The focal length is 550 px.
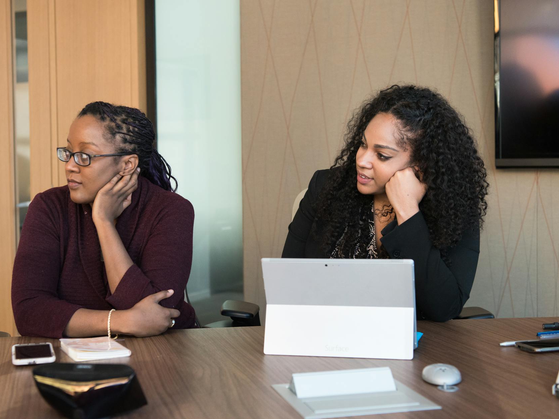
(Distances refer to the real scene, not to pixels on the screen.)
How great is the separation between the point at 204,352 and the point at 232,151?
6.88ft

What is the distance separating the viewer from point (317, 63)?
9.93 feet

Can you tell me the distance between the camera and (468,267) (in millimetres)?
1685

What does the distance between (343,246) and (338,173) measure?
263mm

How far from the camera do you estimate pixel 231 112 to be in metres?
3.21

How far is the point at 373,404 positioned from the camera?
925 mm

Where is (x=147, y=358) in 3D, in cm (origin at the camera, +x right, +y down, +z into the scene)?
(-28, 32, 118)

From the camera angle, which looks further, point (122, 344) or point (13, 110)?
point (13, 110)

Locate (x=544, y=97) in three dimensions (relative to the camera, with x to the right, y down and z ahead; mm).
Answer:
(1282, -542, 2683)

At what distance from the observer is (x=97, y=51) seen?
3.25 metres

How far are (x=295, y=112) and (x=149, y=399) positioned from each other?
2311mm

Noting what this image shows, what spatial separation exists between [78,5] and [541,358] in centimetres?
314

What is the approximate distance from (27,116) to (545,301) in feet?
10.3

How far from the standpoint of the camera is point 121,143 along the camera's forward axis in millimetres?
1756

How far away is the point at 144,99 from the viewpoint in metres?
3.24

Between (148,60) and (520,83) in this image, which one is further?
(148,60)

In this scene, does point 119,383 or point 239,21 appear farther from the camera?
point 239,21

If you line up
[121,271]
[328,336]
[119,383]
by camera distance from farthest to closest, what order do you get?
[121,271]
[328,336]
[119,383]

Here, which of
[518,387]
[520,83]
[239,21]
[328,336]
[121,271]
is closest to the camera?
[518,387]

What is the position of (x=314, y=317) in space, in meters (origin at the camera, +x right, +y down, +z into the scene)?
(0.08, 0.24, 1.22)

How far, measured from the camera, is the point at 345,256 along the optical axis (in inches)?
73.1

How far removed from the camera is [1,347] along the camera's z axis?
1250 mm

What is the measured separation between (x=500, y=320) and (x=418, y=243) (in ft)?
1.01
